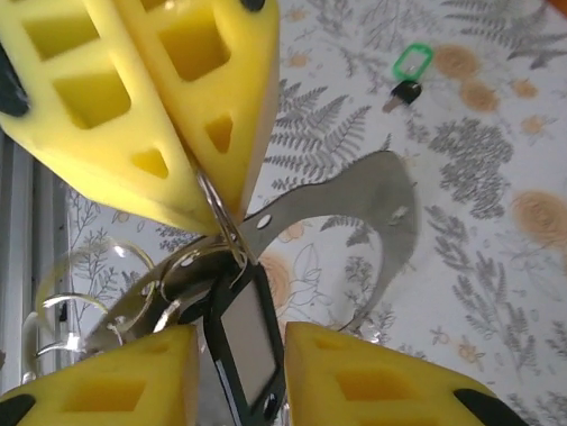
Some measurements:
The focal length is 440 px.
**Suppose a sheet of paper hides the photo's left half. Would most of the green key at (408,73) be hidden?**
No

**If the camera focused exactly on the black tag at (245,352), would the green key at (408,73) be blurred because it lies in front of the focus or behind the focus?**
Behind the focus

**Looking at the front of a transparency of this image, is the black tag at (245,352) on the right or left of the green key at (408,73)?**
Left

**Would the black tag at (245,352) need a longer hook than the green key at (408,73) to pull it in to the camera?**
No

